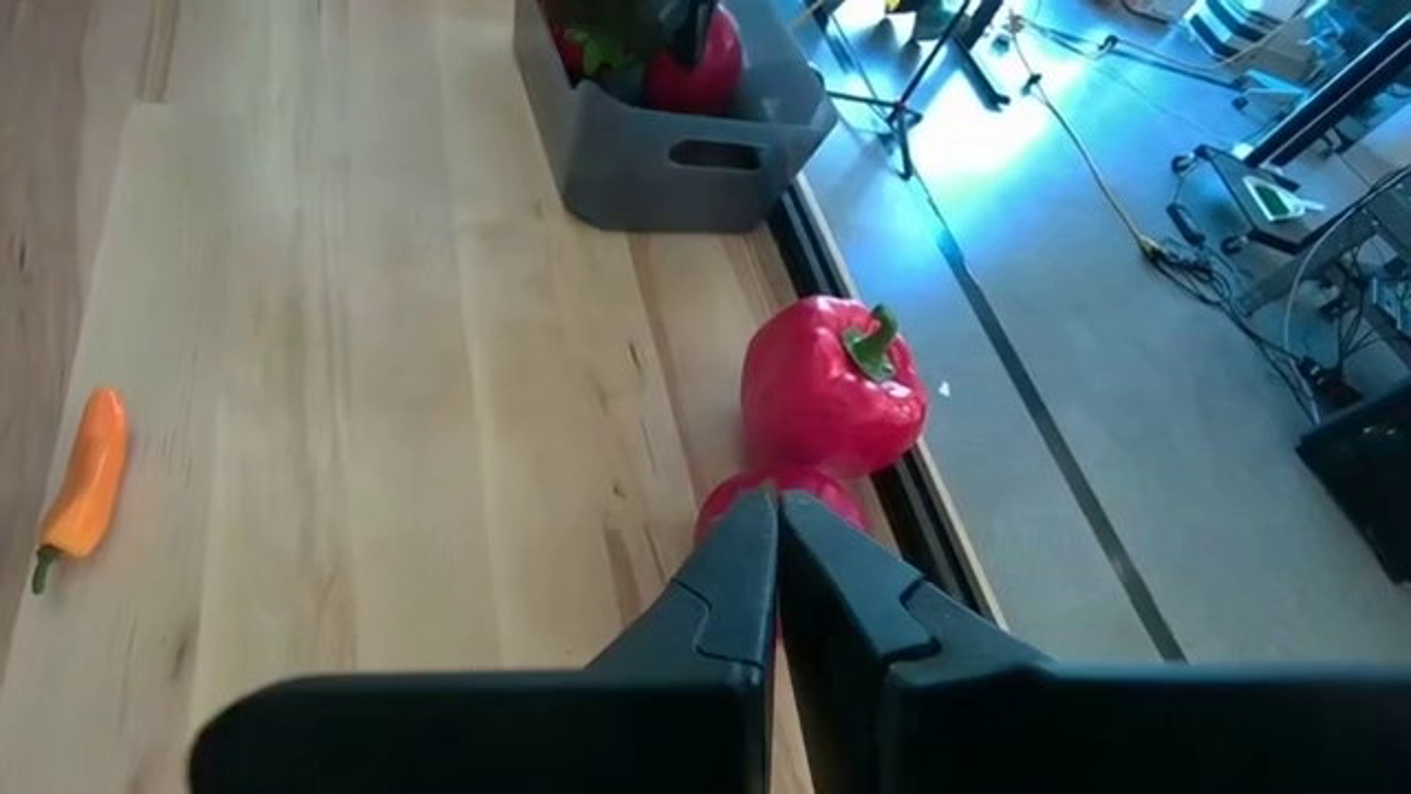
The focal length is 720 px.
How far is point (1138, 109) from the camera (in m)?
3.402
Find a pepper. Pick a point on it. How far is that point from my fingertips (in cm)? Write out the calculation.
Where the fingertips would meet: at (790, 522), depth ~ 10.9 cm
Pepper: at (830, 384), depth ~ 28.0 cm
Forward = object depth - fingertip depth = 28.0 - 10.9 = 17.1 cm
Right of the fingertips ~ 3.2 cm
Down from the fingertips ~ -2.5 cm
Total distance = sqrt(forward**2 + right**2 + down**2) = sqrt(17.1**2 + 3.2**2 + (-2.5)**2) = 17.6 cm
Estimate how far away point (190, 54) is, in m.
0.349
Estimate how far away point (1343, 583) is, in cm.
190.7
